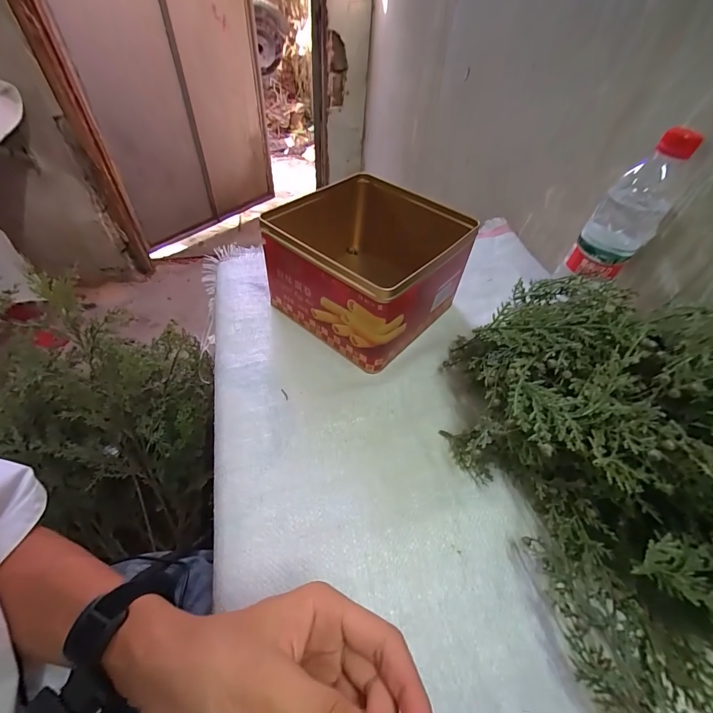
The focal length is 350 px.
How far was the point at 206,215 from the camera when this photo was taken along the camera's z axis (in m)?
1.892

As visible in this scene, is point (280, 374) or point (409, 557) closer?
point (409, 557)

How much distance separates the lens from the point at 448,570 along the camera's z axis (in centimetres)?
27.6

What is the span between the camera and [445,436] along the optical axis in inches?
13.81

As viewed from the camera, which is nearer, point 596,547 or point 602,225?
point 596,547

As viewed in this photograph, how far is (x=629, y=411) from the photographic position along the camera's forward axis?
255 millimetres

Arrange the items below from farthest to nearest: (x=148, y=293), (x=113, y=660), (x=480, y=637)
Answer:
(x=148, y=293) → (x=480, y=637) → (x=113, y=660)

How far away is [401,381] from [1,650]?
37.0cm

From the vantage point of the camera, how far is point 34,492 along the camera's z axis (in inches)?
12.18

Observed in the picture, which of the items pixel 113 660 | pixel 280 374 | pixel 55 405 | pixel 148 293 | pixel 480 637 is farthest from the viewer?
pixel 148 293

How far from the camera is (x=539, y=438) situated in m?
0.260

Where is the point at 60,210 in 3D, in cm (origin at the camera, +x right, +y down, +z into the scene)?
(-113.2, -55.8, 134.4)

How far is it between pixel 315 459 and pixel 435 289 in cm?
22.3

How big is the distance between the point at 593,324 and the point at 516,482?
15.4 centimetres

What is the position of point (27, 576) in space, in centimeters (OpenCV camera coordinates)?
(-24.0, 16.0, 25.6)

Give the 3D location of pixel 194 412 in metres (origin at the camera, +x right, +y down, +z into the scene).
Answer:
(-0.321, 0.110, 0.694)

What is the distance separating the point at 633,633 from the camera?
0.231 metres

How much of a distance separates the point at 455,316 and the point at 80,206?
5.187 feet

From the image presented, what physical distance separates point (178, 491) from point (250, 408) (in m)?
0.447

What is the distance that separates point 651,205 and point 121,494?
0.937 m

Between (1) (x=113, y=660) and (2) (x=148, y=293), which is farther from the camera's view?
(2) (x=148, y=293)

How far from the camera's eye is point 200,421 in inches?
27.50

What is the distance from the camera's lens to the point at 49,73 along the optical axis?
1.118 meters
